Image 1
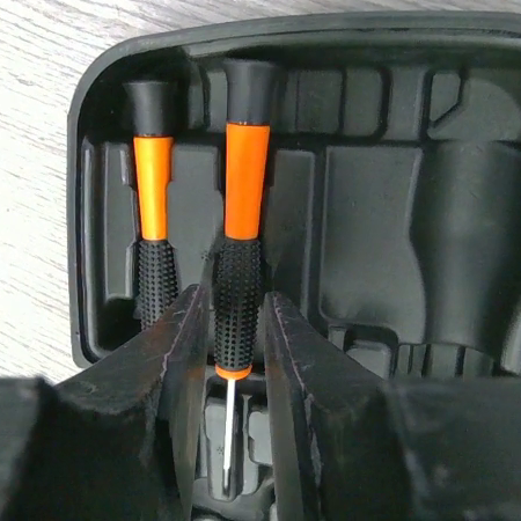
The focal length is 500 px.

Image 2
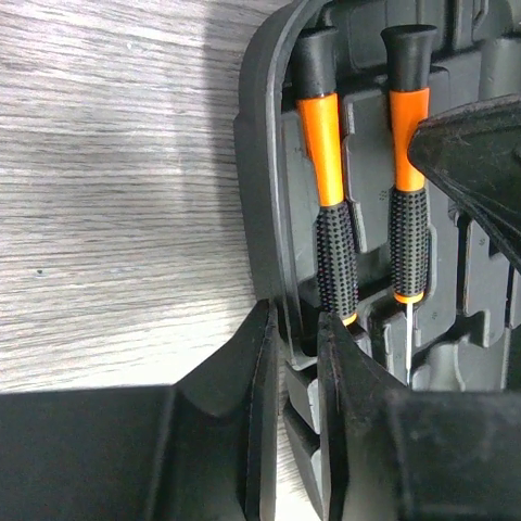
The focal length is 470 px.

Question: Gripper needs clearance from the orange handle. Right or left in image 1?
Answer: right

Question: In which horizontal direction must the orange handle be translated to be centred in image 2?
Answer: left

